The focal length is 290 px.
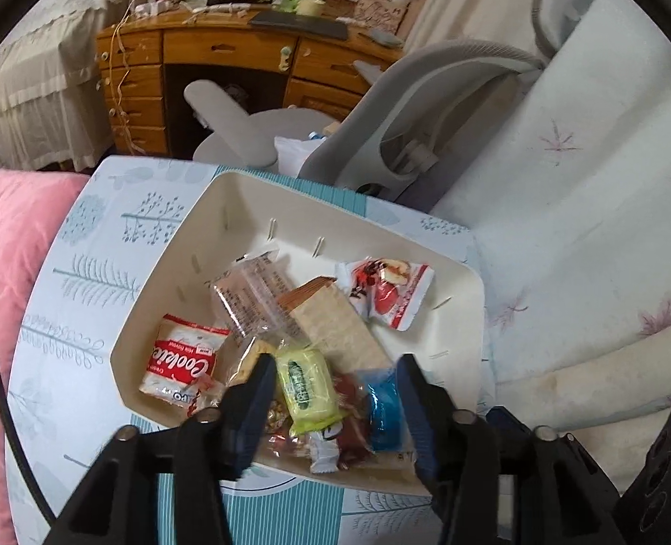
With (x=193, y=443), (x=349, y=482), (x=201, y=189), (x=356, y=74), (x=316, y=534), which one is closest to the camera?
(x=193, y=443)

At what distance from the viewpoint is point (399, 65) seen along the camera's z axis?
0.765 feet

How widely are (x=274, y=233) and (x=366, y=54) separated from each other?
75.3 cm

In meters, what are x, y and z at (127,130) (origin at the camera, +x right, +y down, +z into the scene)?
(-0.920, -0.654, 0.929)

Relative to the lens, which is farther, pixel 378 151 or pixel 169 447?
pixel 378 151

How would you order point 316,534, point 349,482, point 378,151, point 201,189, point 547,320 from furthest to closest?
point 378,151
point 201,189
point 547,320
point 316,534
point 349,482

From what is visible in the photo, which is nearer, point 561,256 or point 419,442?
point 419,442

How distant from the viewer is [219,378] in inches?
8.91

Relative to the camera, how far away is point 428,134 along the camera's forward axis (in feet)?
1.937

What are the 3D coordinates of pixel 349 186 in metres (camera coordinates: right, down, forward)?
(0.026, -0.158, 0.519)

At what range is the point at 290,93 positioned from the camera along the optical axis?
859 mm

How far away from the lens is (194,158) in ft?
2.098

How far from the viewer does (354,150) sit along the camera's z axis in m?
0.412

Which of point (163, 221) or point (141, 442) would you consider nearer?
point (141, 442)

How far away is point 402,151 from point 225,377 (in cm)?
51.3

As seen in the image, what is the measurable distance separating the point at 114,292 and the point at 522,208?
56.4 centimetres

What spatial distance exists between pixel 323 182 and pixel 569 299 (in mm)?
427

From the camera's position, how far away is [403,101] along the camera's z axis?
0.948 ft

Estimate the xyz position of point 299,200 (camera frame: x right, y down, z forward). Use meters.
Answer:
(-0.037, -0.074, 0.293)

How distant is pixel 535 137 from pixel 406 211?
23.9 centimetres

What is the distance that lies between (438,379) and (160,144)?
53.48 inches

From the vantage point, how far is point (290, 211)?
12.17 inches

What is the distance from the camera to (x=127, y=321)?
181mm
